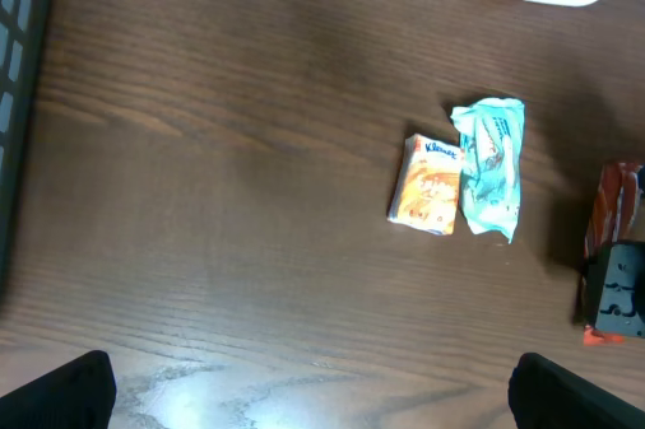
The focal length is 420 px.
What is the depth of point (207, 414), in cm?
33.1
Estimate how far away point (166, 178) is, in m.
0.337
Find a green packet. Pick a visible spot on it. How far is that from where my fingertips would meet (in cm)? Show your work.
Where the fingertips would meet: pixel (307, 376), depth ≈ 9.5 cm
Green packet: pixel (488, 121), depth ≈ 33.6 cm
Forward = object depth − fingertip depth = 33.6 − 9.5 = 24.1 cm
Right of the fingertips ≈ 14.5 cm
Down from the fingertips ≈ -12.2 cm
Distance = √(forward² + right² + down²) = √(24.1² + 14.5² + (-12.2)²) = 30.7 cm
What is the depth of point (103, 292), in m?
0.325
